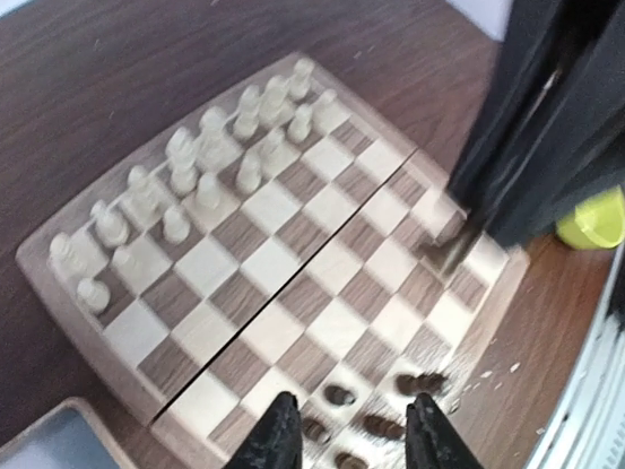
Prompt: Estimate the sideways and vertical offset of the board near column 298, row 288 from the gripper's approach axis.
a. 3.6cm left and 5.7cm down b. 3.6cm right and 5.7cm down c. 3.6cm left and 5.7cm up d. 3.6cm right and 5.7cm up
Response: a. 3.6cm left and 5.7cm down

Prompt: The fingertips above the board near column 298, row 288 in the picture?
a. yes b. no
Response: b. no

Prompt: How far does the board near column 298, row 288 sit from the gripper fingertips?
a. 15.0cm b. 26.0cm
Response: a. 15.0cm

